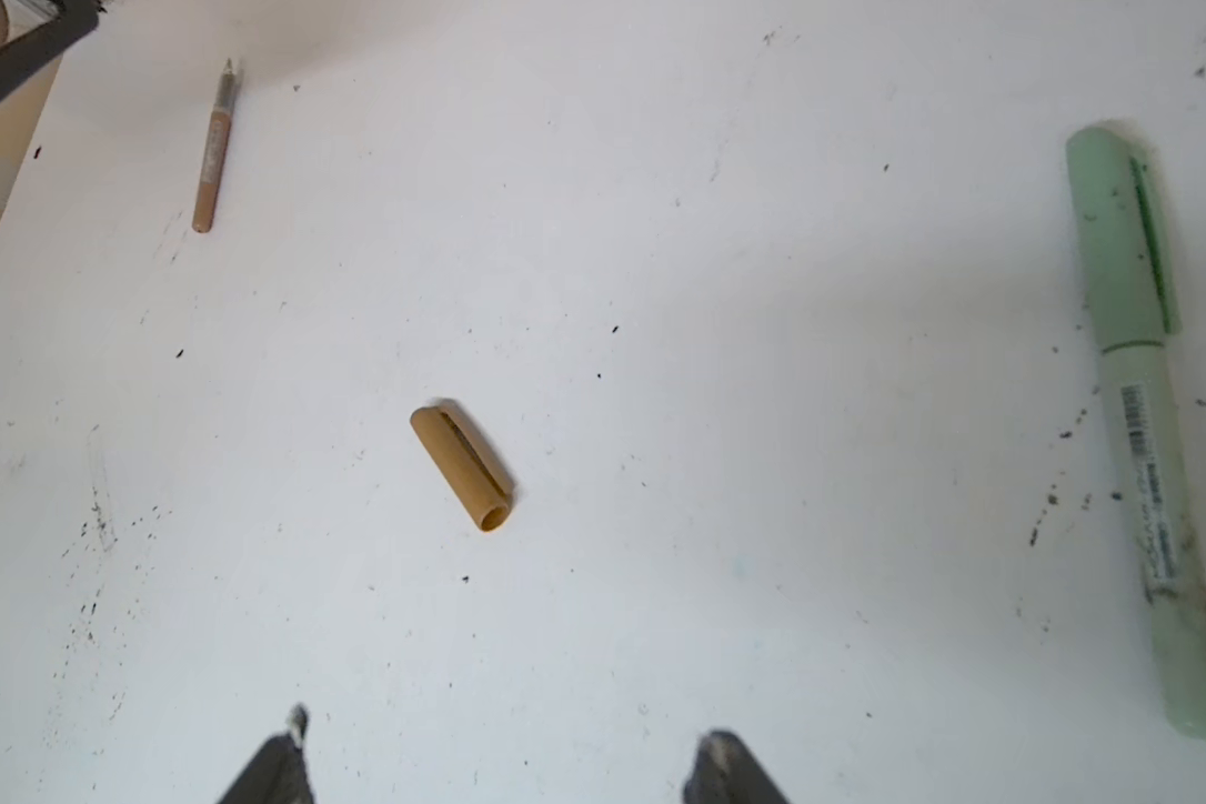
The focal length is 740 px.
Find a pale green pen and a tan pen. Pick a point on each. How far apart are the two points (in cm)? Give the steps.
Pale green pen: at (1105, 164), depth ≈ 19.4 cm
Tan pen: at (223, 100), depth ≈ 49.4 cm
Gap across the image ≈ 35.8 cm
Depth gap = 49.4 − 19.4 = 30.0 cm
Straight-line distance = √(gap across the image² + depth gap²) = √(35.8² + 30.0²) = 46.7 cm
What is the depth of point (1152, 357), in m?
0.18
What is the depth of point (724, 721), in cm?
21.2
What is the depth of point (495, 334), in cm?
30.4
